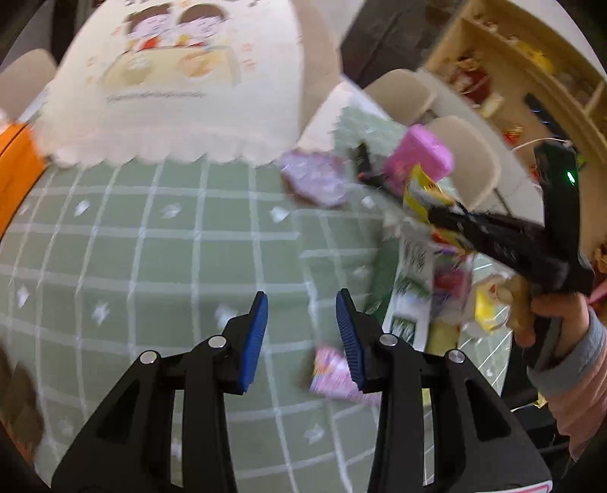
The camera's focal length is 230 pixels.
Could you figure out which of point <196, 203> and point <243, 355> is farther away?
Answer: Point <196, 203>
Of the two, the small pink packet at pixel <334, 372> and point <395, 379>, which one is farther back?
Answer: The small pink packet at pixel <334, 372>
